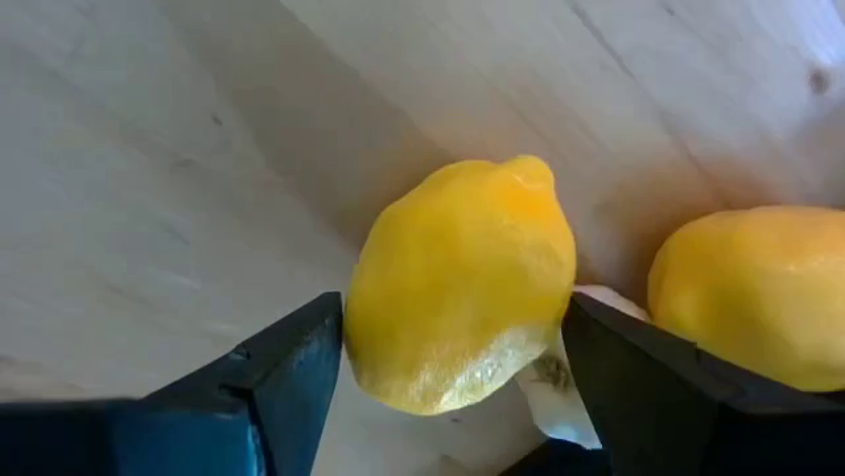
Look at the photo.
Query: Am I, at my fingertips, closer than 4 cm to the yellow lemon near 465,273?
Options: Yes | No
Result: Yes
